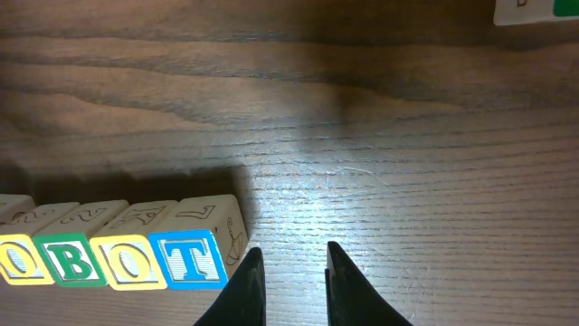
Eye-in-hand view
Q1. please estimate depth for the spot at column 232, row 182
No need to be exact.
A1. Somewhere near 14 cm.

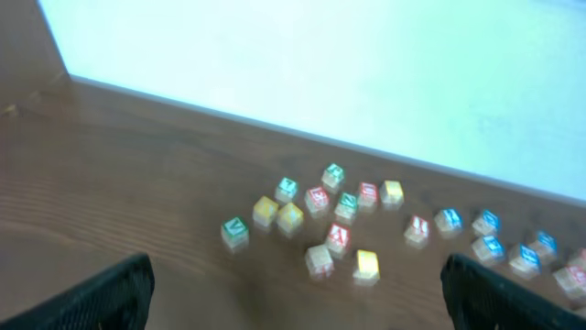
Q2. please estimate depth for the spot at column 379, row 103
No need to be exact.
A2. Somewhere near 58 cm.

